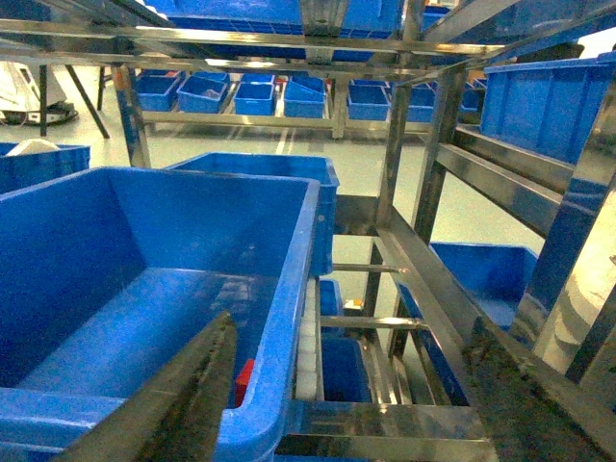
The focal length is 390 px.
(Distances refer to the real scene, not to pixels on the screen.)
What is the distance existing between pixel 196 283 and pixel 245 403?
47.1cm

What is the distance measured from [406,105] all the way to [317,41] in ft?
1.727

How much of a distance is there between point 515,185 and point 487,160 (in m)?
0.226

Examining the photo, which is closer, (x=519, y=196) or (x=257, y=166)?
(x=519, y=196)

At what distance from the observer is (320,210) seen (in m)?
0.633

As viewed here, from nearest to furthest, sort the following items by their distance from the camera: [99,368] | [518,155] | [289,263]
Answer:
[289,263] < [99,368] < [518,155]

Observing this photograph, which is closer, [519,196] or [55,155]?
[519,196]

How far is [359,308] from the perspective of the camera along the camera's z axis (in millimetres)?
1271

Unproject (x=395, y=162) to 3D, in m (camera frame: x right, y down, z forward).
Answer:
(0.195, -0.195, 0.972)

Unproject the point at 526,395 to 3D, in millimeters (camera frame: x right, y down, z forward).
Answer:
(40, 30, 74)

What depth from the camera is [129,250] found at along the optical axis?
64.2 cm

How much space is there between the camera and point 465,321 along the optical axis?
1.777 ft

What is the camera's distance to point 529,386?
7.4 cm

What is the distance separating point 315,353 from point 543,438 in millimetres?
422

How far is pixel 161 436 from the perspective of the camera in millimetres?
65

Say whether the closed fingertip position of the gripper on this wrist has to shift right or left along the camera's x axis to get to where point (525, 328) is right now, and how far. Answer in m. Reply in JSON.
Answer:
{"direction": "right", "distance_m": 0.169}

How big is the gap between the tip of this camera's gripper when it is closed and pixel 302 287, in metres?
0.175

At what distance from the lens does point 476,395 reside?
9.3cm

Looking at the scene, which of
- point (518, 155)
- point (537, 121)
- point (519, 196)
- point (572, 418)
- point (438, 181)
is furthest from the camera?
point (438, 181)

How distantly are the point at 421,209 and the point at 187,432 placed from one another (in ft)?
3.231

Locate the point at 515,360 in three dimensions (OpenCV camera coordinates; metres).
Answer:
(0.040, 0.025, 0.078)

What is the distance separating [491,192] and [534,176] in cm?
6.7

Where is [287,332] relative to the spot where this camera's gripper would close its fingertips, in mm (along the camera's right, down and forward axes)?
(-26, 29, 115)

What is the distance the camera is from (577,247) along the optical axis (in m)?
0.273

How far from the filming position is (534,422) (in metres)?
0.074

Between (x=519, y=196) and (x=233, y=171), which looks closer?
(x=519, y=196)

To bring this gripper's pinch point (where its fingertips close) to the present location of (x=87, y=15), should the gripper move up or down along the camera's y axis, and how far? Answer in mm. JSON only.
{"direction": "up", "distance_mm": 251}
